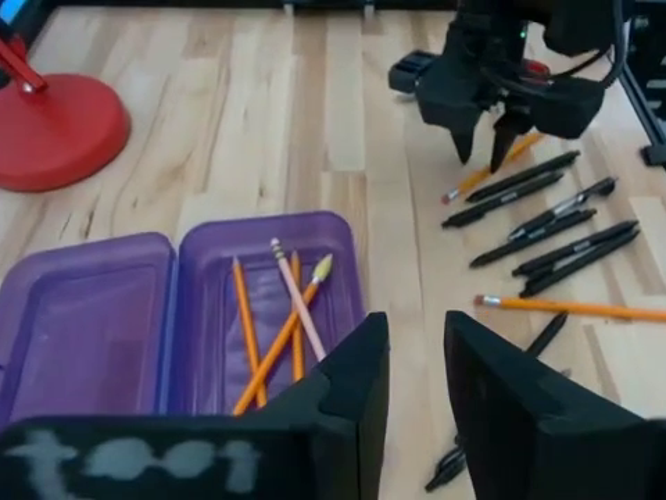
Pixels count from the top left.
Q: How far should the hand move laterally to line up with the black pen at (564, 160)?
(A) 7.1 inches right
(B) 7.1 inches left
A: A
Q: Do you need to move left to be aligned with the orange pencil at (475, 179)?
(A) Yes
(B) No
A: B
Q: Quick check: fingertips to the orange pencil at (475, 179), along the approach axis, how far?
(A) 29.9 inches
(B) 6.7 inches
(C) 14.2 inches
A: C
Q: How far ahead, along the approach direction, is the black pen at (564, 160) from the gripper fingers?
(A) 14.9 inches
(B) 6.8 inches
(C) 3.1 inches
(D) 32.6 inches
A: A
